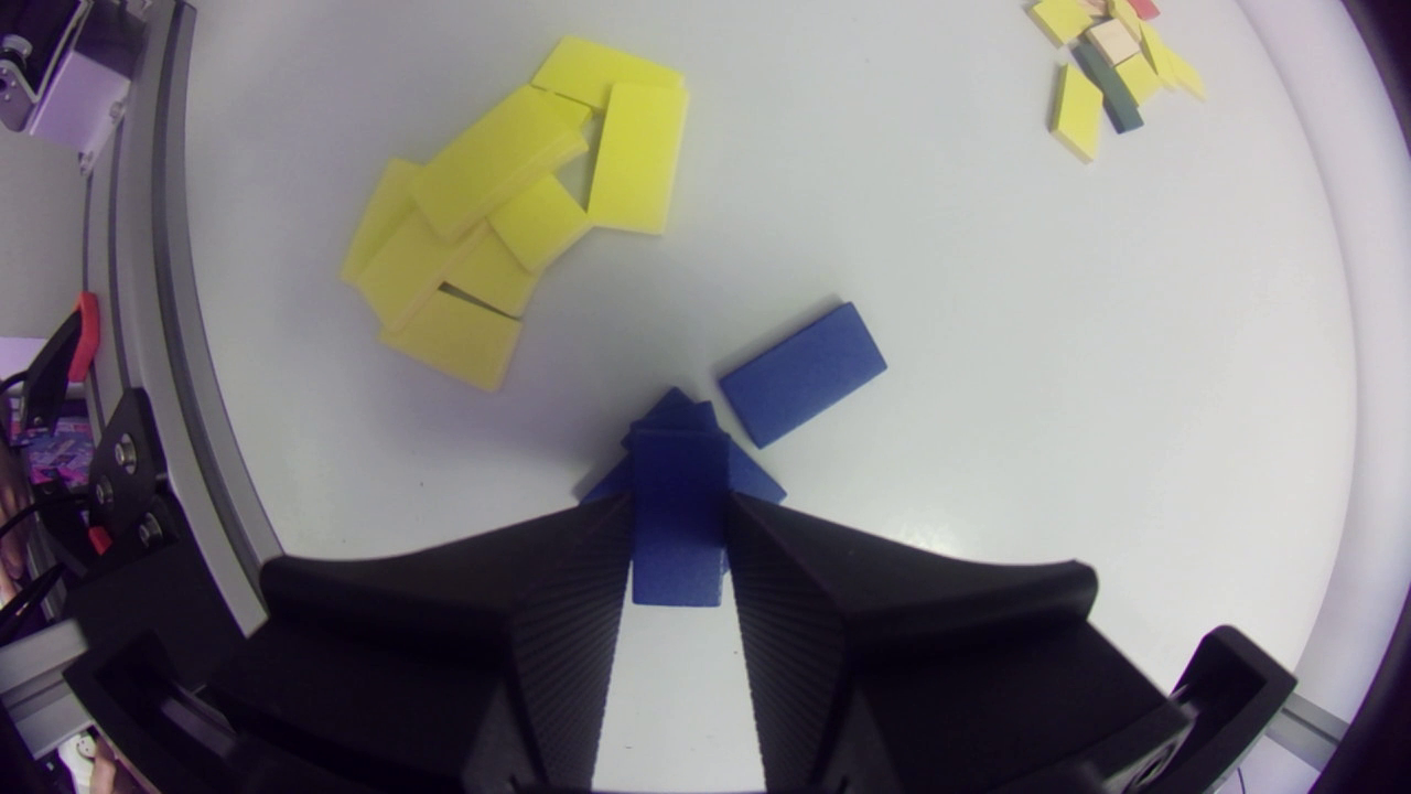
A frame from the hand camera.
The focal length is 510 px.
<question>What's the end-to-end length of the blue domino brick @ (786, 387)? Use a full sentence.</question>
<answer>The real-world length of the blue domino brick @ (786, 387) comes to approximately 4.2 cm.</answer>
